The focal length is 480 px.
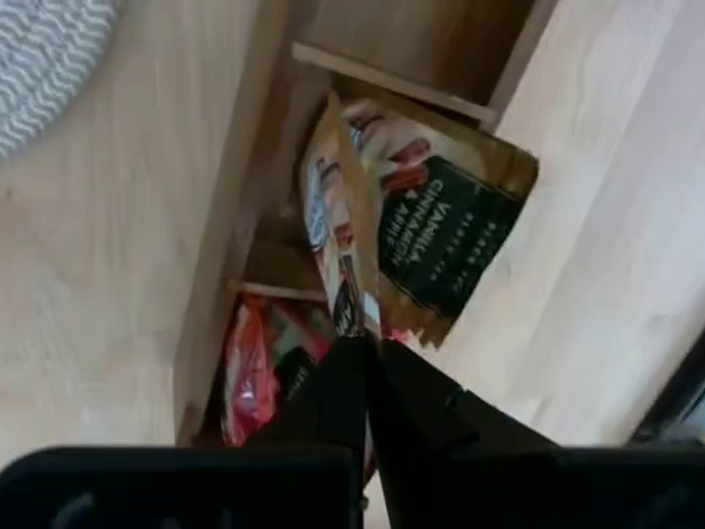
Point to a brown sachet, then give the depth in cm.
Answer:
(434, 221), 14.2 cm

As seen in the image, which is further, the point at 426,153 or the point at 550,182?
the point at 550,182

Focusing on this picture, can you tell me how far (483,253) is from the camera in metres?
0.136

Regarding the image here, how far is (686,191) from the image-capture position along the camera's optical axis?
0.282 m

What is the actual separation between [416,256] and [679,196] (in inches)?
8.62

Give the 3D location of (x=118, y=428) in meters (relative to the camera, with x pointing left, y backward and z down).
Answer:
(0.124, -0.241, 0.087)

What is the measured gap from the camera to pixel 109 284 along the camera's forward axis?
19.5 centimetres

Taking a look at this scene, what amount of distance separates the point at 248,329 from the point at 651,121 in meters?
0.221

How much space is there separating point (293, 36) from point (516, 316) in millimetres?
208

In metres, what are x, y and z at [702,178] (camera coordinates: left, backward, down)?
(-0.197, -0.280, -0.049)

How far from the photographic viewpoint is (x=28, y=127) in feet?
0.488

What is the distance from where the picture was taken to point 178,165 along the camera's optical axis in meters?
0.177

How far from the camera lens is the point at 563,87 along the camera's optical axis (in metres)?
0.217

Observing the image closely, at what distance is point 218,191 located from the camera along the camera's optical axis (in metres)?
0.189

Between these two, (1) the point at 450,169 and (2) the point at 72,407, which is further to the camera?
(2) the point at 72,407

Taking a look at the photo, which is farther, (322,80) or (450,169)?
(322,80)

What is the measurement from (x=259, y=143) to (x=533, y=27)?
12.1cm

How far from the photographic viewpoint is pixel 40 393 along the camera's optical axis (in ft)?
0.700
